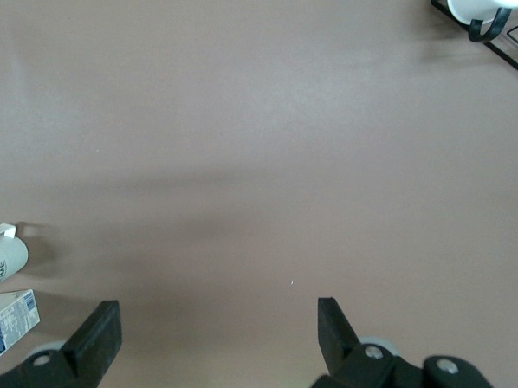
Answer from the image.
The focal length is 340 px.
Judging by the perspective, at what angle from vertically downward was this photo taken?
~11 deg

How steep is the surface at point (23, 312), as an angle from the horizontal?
~89 deg

